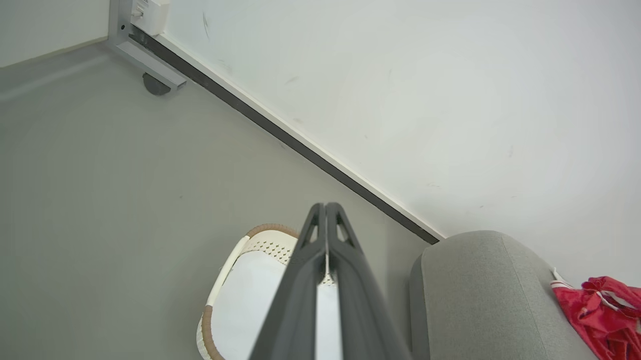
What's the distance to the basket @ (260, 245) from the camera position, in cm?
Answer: 47.0 centimetres
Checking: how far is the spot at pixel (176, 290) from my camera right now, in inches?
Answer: 16.8 inches
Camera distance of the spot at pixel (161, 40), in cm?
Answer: 66.7 centimetres
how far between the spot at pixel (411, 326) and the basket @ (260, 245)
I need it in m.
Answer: 0.480 metres
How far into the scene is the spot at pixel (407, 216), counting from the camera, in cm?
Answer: 93.1 centimetres
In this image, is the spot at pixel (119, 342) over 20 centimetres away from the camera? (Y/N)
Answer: Y
